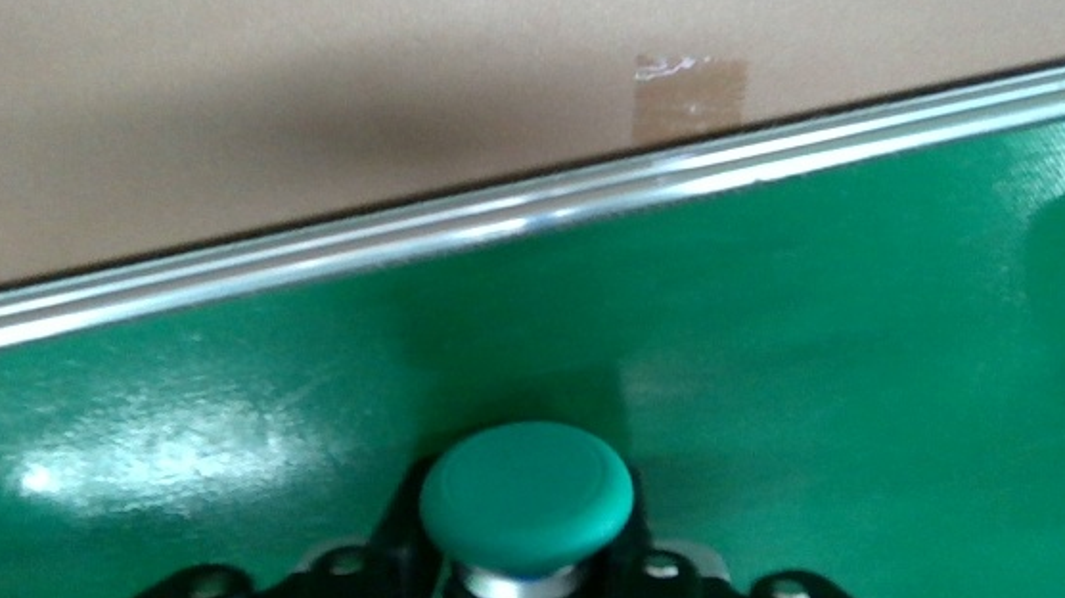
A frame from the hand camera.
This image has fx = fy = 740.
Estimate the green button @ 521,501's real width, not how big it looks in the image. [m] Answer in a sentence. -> The physical width of the green button @ 521,501 comes out to 0.037 meters.
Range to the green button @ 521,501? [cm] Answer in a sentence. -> Looking through the camera, the green button @ 521,501 is about 12.8 centimeters away.
